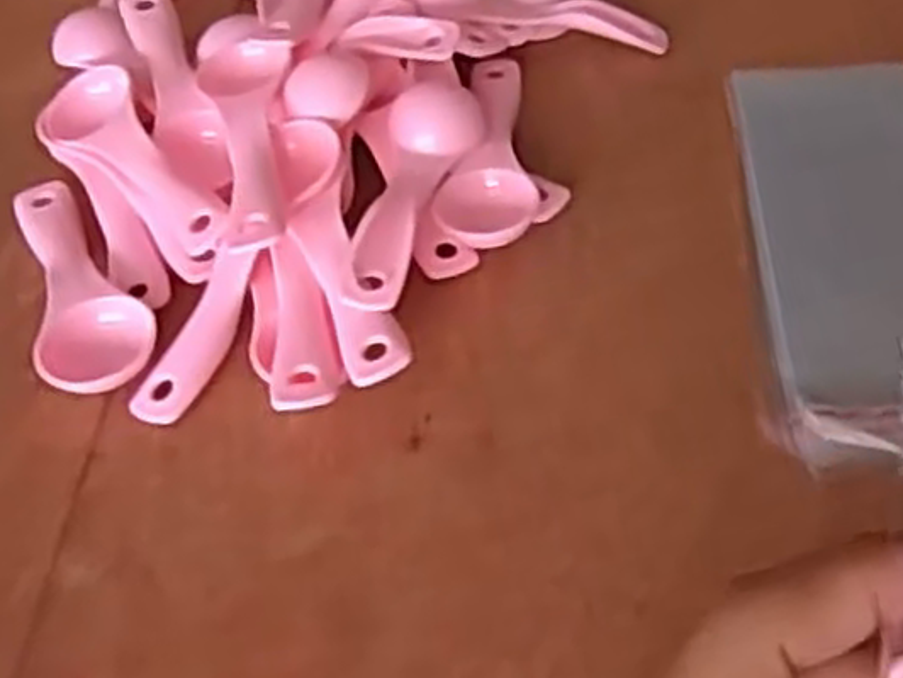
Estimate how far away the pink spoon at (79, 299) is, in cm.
42.7
